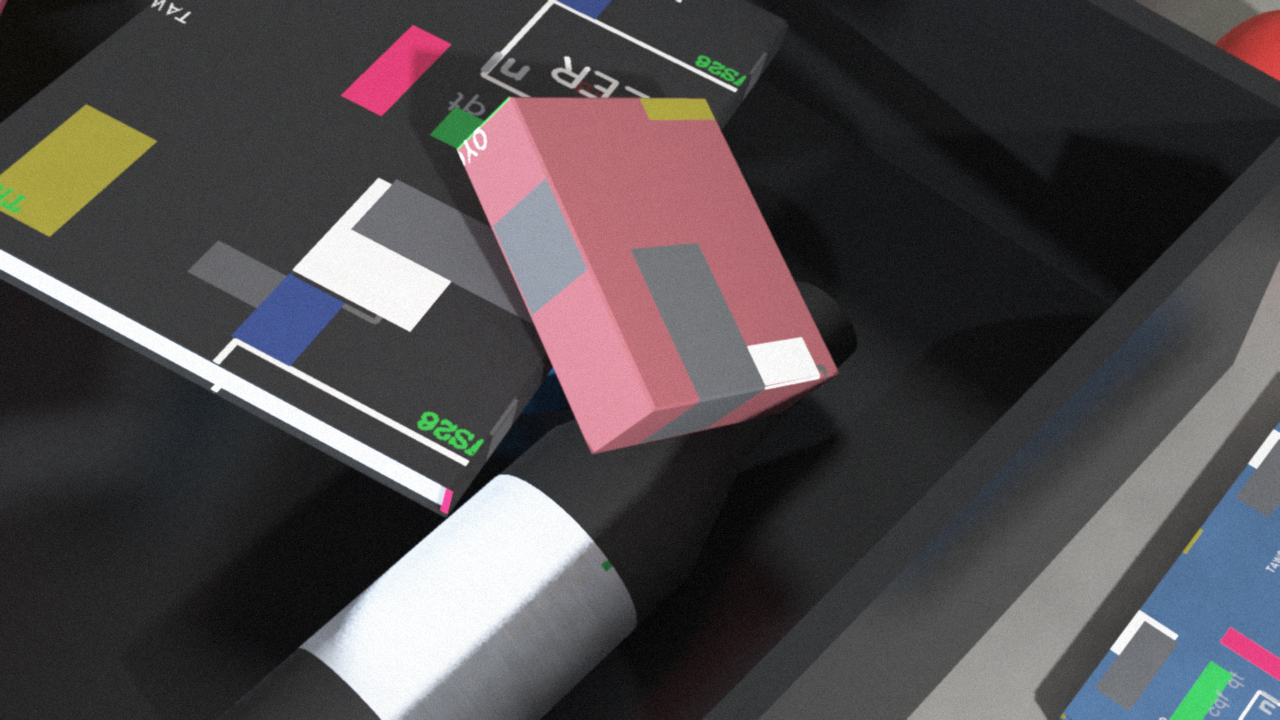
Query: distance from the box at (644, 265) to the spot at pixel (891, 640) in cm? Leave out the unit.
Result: 11.6
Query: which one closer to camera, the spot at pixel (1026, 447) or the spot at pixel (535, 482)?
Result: spot at pixel (1026, 447)
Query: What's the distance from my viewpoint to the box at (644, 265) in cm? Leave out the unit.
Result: 44.0
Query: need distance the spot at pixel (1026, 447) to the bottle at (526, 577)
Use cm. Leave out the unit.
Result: 13.9
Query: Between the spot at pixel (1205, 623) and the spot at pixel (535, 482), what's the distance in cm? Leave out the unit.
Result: 20.3
